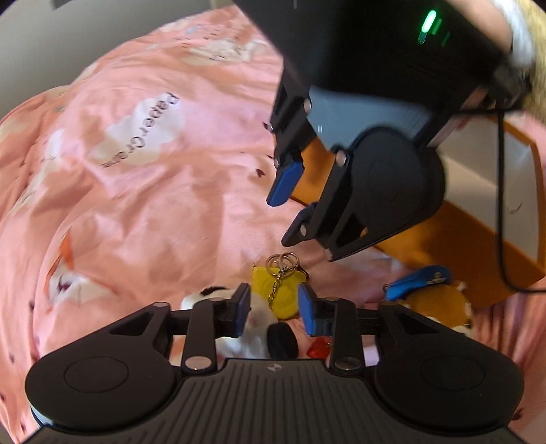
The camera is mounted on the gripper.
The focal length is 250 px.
camera depth of the surface at (185, 110): 36.6 cm
camera depth of the surface at (468, 164): 31.1 cm
camera depth of the surface at (305, 197): 29.2 cm
camera depth of the surface at (144, 64): 39.6 cm
camera depth of the surface at (118, 72): 38.1 cm
camera depth of the surface at (200, 89): 37.3 cm
